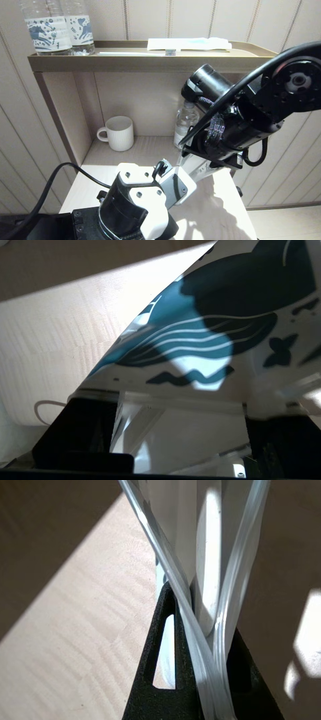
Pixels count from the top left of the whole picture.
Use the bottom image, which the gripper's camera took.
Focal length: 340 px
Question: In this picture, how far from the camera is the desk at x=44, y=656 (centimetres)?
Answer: 24.8

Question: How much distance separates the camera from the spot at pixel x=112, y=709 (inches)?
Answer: 8.6

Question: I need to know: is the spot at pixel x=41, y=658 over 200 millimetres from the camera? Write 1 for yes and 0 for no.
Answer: 1

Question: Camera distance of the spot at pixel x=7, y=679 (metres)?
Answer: 0.253

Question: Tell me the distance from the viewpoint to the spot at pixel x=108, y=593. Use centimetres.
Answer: 24.3

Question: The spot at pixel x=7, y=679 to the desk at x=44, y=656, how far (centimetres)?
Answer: 3.5

